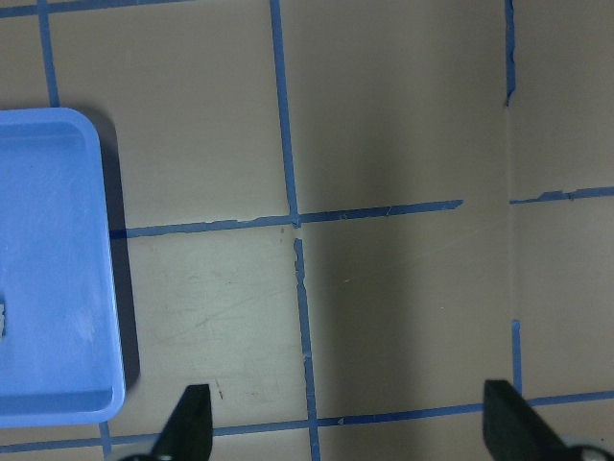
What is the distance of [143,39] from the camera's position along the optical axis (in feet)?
1.51

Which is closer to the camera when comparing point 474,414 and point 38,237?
point 38,237

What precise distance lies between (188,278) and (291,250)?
0.12 meters

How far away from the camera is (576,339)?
509mm

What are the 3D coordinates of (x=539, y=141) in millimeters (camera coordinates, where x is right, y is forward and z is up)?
(247, 479, 95)

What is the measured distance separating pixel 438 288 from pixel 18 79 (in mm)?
502

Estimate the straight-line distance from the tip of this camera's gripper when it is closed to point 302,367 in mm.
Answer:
360

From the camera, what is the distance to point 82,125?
440 millimetres

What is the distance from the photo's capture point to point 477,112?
0.47m

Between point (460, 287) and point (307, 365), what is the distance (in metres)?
0.19

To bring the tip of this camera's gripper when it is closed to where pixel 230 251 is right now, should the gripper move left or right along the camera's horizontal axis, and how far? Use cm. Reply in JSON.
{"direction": "left", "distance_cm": 10.0}

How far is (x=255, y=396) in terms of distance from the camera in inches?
20.06

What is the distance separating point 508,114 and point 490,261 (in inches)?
6.32

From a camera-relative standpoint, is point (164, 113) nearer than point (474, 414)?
Yes

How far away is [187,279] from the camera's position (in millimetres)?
491

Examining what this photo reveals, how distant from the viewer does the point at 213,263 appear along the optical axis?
489 millimetres

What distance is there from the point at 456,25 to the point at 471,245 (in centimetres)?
23.4

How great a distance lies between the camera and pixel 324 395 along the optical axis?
51.1 centimetres

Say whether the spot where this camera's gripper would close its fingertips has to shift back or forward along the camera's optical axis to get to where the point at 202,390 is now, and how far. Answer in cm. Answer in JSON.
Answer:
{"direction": "back", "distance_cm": 1.9}

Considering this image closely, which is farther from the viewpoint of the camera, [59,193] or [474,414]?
[474,414]

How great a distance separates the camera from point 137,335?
0.50 meters

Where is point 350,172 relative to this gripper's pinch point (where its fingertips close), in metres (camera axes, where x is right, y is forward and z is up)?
(0.031, 0.319, 0.120)

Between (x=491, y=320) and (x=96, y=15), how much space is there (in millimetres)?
537

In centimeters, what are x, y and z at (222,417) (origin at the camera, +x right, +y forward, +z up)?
(-10.3, 51.2, -21.6)

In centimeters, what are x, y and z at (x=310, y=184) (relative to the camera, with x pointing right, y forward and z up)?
(-0.1, 48.1, 4.9)
